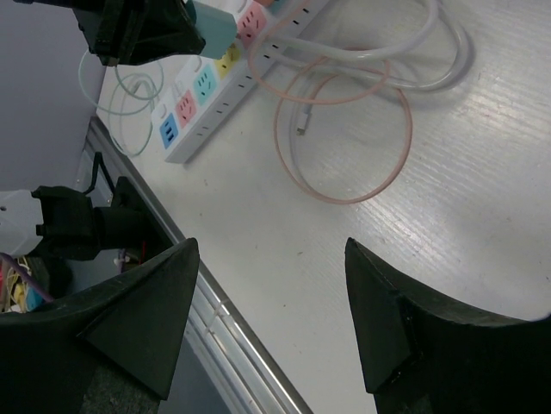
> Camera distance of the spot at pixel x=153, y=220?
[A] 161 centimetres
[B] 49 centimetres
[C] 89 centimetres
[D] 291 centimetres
B
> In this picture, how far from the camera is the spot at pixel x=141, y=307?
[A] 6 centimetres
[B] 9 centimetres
B
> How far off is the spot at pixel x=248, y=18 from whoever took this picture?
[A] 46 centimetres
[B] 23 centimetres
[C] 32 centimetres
C
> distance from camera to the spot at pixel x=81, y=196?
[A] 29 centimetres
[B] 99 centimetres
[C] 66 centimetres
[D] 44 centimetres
D
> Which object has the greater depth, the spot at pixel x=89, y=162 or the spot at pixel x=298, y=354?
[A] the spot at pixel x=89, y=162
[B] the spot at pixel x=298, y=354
A
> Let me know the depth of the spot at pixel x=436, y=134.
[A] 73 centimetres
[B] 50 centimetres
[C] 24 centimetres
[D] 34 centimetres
C
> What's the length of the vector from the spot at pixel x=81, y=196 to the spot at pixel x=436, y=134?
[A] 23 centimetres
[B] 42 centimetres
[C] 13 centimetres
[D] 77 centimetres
B
